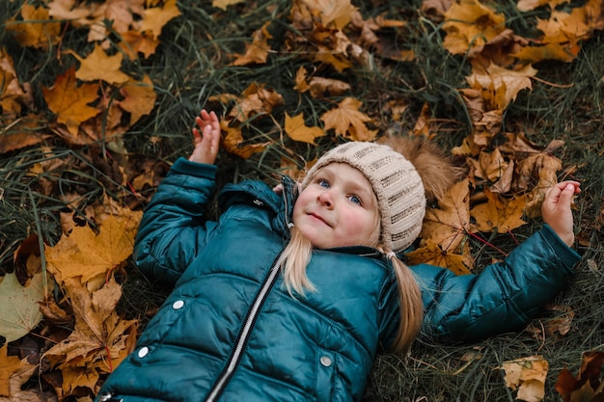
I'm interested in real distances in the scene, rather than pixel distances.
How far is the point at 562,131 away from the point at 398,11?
3.88 feet

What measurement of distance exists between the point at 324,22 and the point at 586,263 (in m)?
1.81

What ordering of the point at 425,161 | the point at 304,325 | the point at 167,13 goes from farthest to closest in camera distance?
the point at 167,13
the point at 425,161
the point at 304,325

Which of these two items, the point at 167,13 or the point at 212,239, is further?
the point at 167,13

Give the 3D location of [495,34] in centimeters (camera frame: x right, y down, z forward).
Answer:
(105, -91, 322)

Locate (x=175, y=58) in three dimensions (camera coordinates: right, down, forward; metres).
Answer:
(-0.72, -0.81, 3.37)

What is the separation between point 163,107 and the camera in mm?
3225

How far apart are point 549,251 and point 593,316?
1.06 ft

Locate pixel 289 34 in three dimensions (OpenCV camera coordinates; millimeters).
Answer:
(-68, -944, 3346)

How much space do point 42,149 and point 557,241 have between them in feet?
8.12

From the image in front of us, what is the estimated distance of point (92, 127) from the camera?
122 inches

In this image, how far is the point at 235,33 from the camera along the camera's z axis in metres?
3.45

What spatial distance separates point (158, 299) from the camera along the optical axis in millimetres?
2771

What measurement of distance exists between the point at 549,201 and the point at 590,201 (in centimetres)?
33

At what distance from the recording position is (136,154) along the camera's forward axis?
3127 millimetres

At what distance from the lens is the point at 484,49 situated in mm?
3168

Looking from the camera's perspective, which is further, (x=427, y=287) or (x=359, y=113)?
(x=359, y=113)

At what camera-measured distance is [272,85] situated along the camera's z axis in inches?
130

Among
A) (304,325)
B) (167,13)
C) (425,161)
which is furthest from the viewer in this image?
(167,13)

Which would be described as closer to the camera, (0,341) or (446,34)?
(0,341)

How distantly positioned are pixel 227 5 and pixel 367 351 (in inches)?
85.6

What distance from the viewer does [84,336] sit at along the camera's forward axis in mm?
2484

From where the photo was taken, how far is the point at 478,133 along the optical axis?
9.72 feet
